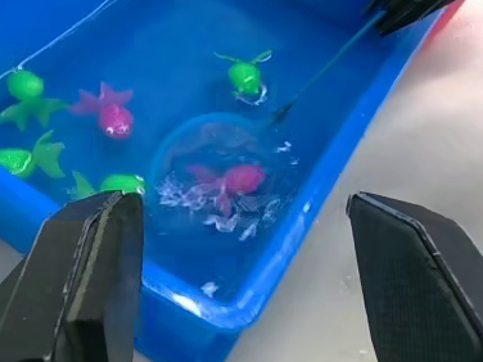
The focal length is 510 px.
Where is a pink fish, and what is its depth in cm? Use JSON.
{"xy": [114, 116], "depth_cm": 25.5}
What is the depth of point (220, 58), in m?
0.304
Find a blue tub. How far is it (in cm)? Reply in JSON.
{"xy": [134, 4], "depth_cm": 30.9}
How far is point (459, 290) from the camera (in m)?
0.062
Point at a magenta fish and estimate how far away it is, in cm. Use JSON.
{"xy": [243, 177], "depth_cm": 25.4}
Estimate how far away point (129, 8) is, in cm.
30.6
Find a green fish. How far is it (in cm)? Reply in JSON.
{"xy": [19, 161], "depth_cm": 22.8}
